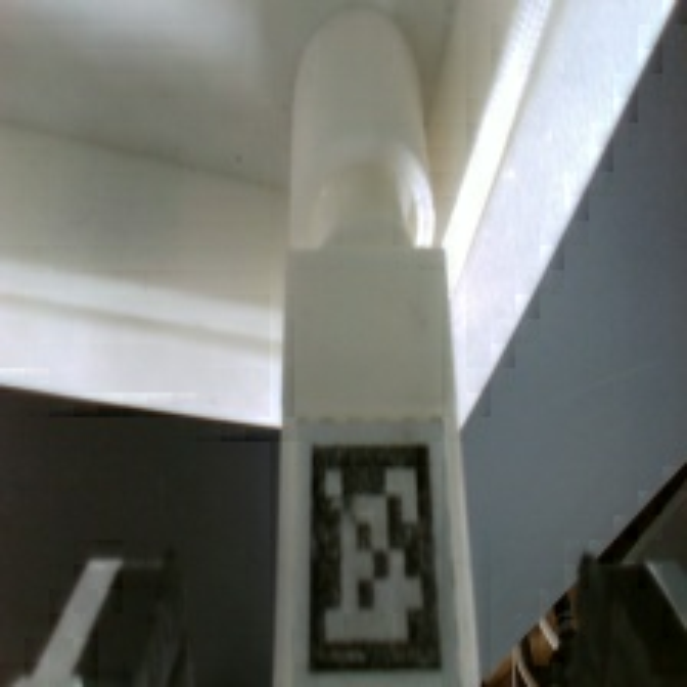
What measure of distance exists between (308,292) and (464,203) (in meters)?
0.040

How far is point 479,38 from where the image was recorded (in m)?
0.102

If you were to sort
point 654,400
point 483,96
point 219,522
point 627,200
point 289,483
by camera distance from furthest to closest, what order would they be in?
point 219,522
point 654,400
point 627,200
point 483,96
point 289,483

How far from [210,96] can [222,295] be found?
0.029 m

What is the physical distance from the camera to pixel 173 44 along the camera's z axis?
0.116m

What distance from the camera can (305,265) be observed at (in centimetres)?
9.2

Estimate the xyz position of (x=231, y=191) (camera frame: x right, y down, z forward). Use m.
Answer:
(-0.032, -0.023, 0.133)

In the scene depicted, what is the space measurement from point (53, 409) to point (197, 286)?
101 millimetres

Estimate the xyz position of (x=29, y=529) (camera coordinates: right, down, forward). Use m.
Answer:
(-0.149, 0.050, 0.226)

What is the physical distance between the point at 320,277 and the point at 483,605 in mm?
257

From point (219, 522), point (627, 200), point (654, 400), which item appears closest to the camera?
point (627, 200)

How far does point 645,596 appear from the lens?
76 millimetres

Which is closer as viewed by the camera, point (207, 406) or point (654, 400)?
point (207, 406)

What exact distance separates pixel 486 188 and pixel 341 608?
0.061 meters

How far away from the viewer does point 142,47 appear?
0.382 feet

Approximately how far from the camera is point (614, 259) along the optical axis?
165 millimetres

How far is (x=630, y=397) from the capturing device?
0.673 ft

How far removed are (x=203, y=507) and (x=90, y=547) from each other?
0.061 m

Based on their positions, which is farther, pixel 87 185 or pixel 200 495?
pixel 200 495

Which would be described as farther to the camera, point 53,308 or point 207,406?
point 207,406

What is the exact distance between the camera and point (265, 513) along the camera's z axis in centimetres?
23.2

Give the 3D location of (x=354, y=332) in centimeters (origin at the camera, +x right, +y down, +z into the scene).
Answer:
(0.1, -0.1, 8.8)

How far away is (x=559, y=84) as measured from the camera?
95mm
